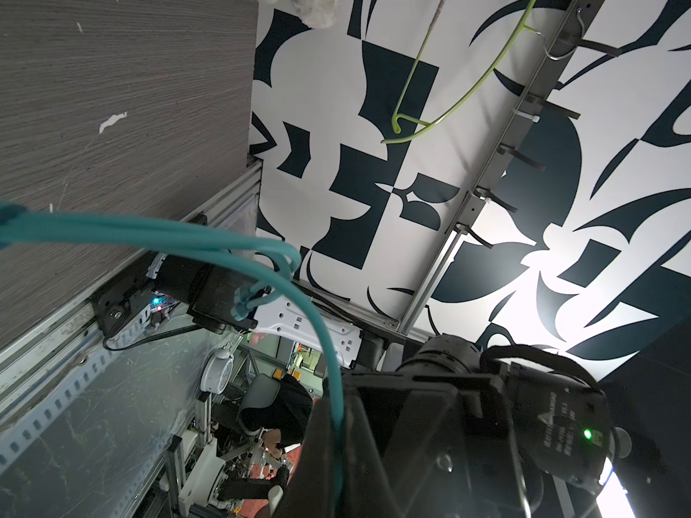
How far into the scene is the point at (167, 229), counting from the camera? 0.074 m
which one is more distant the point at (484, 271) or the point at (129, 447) The point at (484, 271)
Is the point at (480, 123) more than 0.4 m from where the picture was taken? Yep
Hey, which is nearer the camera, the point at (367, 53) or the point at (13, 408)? The point at (13, 408)
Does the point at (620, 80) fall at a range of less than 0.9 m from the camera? Yep
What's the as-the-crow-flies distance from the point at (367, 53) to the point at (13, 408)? 0.624 m
